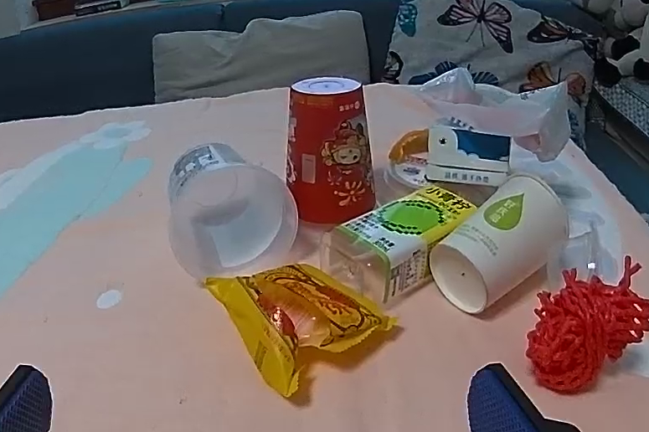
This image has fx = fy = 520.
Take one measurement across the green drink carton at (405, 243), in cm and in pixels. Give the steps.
Real size ≈ 6.3 cm
Opposite edges: (387, 203), (424, 284)
Size in pixels = √((424 − 387)² + (284 − 203)²) = 89 px
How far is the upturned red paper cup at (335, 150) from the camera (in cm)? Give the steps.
Real size ≈ 6.6 cm
Opposite edges: (286, 156), (370, 147)
Size in pixels = √((370 − 286)² + (156 − 147)²) = 84 px
Depth = focal length × real size / size in pixels = 520 × 6.6 / 84 = 40.9 cm
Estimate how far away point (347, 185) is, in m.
0.40
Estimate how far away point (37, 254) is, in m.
0.44
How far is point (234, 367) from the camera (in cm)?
30.7
